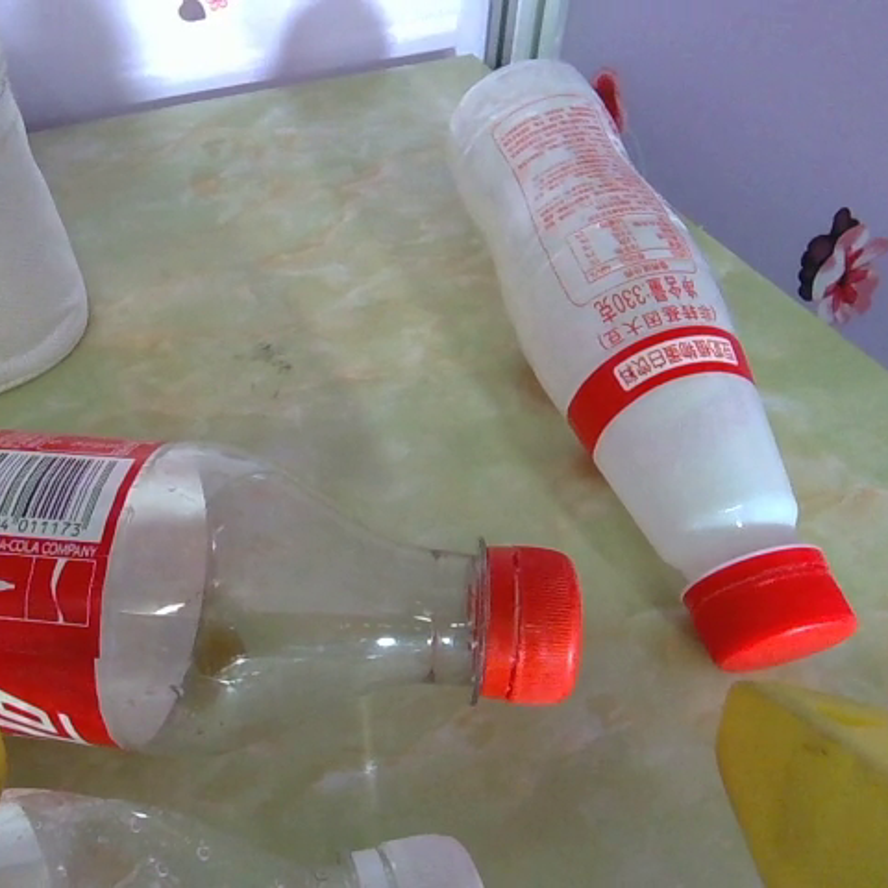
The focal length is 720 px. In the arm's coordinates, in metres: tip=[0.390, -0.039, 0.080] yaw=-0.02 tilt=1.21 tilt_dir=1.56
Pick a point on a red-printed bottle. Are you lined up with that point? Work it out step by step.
Red-printed bottle: pixel (156, 596)
Spot straight below the gripper: (369, 872)
Offset right in the picture ≈ -0.035 m
Offset up in the picture ≈ 0.029 m
Picture right, in the arm's axes = (cos(yaw), sin(yaw)) = (cos(-0.02), sin(-0.02)) = (1.000, -0.020)
Picture up, in the arm's axes = (-sin(yaw), cos(yaw)) = (0.020, 1.000)
Move = offset right * picture right + offset up * picture up = -0.035 * (1.000, -0.020) + 0.029 * (0.020, 1.000) = (-0.034, 0.030) m
Target = tip + move = (0.390, -0.039) + (-0.034, 0.030) = (0.356, -0.009) m
Distance to move = sqrt((-0.034)^2 + 0.030^2) = 0.045 m
Lined up (within 0.02 m)? 0.045 >= 0.02, so no
